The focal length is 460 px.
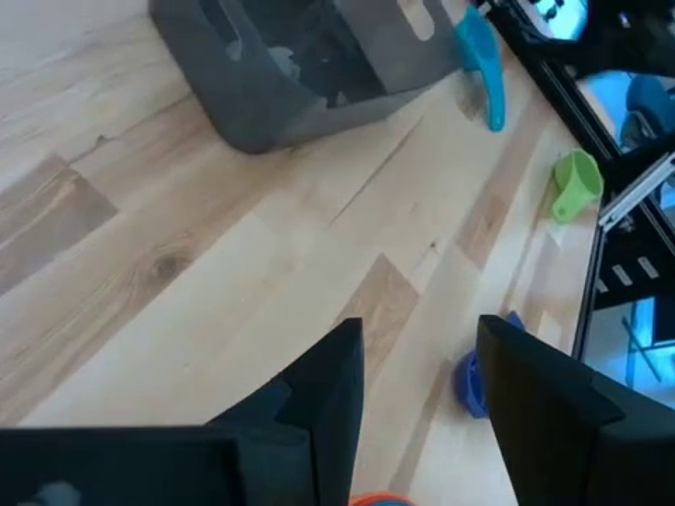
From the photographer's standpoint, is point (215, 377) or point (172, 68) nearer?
point (215, 377)

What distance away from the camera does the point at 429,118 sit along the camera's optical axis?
449 mm

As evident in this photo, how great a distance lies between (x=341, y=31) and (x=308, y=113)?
0.19 metres

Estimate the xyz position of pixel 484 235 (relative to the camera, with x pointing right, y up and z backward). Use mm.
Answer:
(142, 17, -428)

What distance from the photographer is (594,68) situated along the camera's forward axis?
0.44 metres

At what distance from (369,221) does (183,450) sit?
315 mm

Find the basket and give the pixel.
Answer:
(298, 63)

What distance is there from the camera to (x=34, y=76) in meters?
0.25

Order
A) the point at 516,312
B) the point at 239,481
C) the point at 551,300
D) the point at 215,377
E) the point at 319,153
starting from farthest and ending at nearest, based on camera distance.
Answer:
the point at 551,300 > the point at 516,312 > the point at 319,153 > the point at 215,377 > the point at 239,481

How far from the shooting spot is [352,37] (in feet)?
1.36

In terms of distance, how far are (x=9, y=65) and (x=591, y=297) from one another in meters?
0.55

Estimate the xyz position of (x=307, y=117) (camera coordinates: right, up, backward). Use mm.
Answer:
(-17, 80, -273)

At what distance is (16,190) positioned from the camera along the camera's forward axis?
8.72 inches

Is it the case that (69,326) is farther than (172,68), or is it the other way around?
(172,68)

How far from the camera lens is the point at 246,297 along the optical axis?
0.874 feet

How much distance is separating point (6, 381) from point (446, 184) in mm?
349

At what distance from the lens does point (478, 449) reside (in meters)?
0.32

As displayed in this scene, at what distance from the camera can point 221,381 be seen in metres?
0.24
